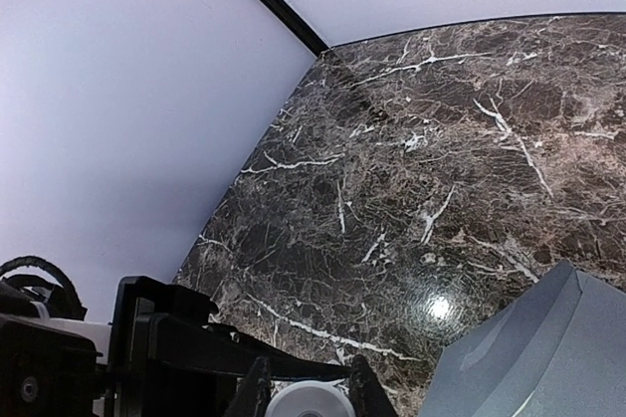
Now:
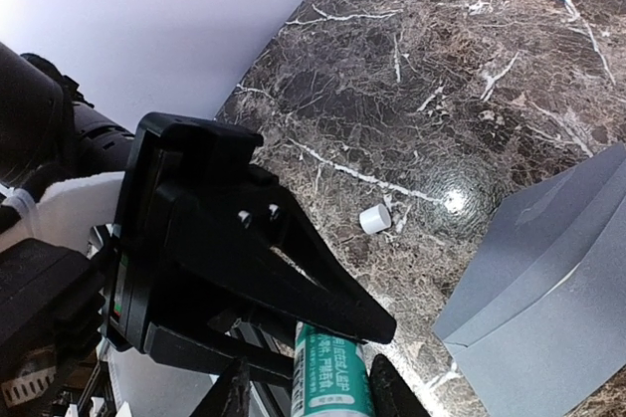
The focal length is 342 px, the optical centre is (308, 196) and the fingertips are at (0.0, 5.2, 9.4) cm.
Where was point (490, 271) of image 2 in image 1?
[442, 415]
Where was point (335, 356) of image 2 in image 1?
out of view
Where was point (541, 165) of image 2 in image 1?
[486, 301]
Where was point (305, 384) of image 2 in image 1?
out of view
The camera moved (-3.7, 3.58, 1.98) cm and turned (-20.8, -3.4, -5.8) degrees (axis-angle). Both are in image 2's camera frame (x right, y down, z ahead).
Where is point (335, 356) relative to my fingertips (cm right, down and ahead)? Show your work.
In image 1: out of view, so can't triangulate
Depth ~ 9.1 cm
Right of the camera ~ 0.8 cm
Down from the camera ~ 4.6 cm
From the fingertips = (right, down, depth) - fingertips = (0.8, 4.6, 9.1) - (0.0, 5.2, 9.4) = (0.8, -0.6, -0.3) cm
Is that point where the fingertips would close? yes
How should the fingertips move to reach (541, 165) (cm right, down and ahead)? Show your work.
In image 1: (486, 301)
Lens distortion: too large to triangulate
Depth ~ 24.0 cm
Right of the camera ~ 19.6 cm
Down from the camera ~ -2.6 cm
From the fingertips = (right, down, depth) - fingertips = (19.6, -2.6, 24.0) - (0.0, 5.2, 9.4) = (19.6, -7.8, 14.6) cm
Is that point where the fingertips would close? no
